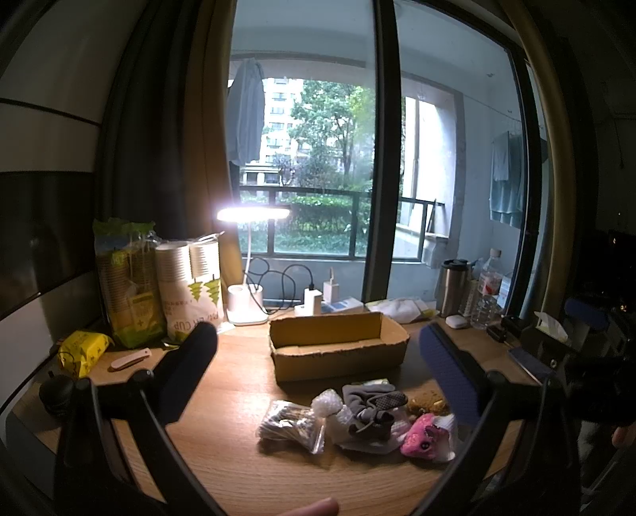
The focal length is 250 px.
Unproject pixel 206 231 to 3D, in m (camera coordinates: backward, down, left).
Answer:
(-0.567, -0.061, 0.273)

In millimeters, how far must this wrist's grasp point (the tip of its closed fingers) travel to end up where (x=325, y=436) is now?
261

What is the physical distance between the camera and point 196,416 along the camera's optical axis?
273 mm

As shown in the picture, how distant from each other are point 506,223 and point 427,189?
0.885m

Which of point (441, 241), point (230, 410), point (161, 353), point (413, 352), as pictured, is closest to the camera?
point (230, 410)

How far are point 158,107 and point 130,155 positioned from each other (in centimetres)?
14.0

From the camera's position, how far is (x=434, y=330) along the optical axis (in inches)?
3.80

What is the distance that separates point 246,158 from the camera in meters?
0.728

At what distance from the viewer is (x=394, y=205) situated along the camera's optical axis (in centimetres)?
74.1

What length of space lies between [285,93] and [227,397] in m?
0.856

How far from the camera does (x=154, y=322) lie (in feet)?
1.397

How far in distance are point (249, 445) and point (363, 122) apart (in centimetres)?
89.8

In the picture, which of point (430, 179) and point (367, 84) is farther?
point (430, 179)

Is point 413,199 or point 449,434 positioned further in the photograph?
point 413,199

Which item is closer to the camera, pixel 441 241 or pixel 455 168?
pixel 455 168

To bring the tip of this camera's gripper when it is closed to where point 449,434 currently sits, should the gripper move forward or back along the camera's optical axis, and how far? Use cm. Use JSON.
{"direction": "forward", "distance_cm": 8.7}

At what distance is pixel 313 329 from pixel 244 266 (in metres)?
0.262

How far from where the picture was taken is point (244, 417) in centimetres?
29.3

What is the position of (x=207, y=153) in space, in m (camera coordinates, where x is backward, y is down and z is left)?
(-0.512, -0.248, 0.261)

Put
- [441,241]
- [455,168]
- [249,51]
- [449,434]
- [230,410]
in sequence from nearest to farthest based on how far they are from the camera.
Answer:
[449,434], [230,410], [249,51], [455,168], [441,241]

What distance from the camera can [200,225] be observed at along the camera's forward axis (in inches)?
21.92

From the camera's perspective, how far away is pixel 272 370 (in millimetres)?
419

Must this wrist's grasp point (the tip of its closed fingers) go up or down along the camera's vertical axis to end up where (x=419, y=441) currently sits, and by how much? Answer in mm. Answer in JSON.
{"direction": "down", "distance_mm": 207}

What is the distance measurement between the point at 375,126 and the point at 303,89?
0.278 meters

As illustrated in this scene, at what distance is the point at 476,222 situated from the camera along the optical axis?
6.704 ft

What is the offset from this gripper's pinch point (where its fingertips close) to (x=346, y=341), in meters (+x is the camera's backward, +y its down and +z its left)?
(-0.396, 0.160, -0.071)

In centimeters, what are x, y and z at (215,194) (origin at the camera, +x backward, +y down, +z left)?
(-55.3, -15.2, 24.7)
